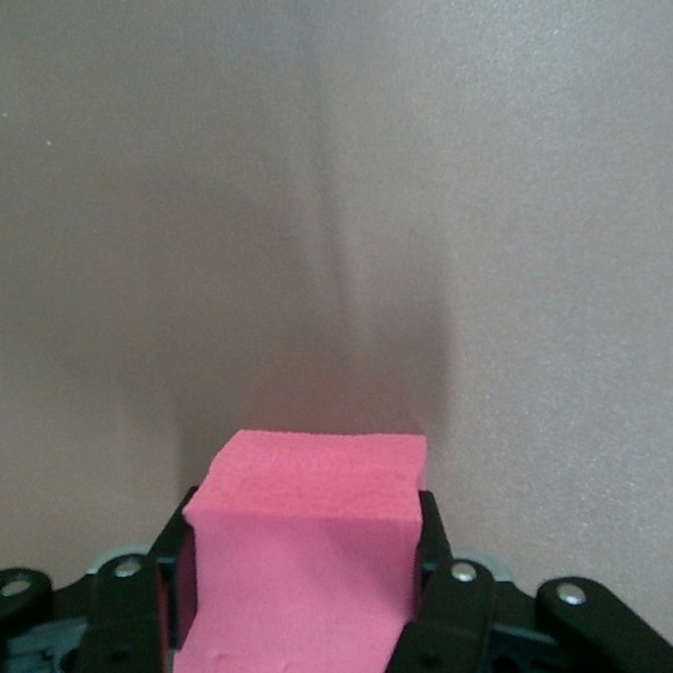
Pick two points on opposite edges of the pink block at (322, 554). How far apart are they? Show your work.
Real size ≈ 4.8 cm
Edges: (196, 551), (414, 557)
Size in the image = sqrt((414 - 196)^2 + (557 - 551)^2) = 218 px
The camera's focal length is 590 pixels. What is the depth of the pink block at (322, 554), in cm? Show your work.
Distance = focal length * real size / size in the image = 590 * 4.8 / 218 = 13.0 cm
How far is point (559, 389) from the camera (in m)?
0.176
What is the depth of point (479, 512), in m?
0.182
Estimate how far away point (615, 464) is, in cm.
17.7
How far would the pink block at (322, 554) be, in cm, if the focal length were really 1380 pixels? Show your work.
Distance = focal length * real size / size in the image = 1380 * 4.8 / 218 = 30.4 cm
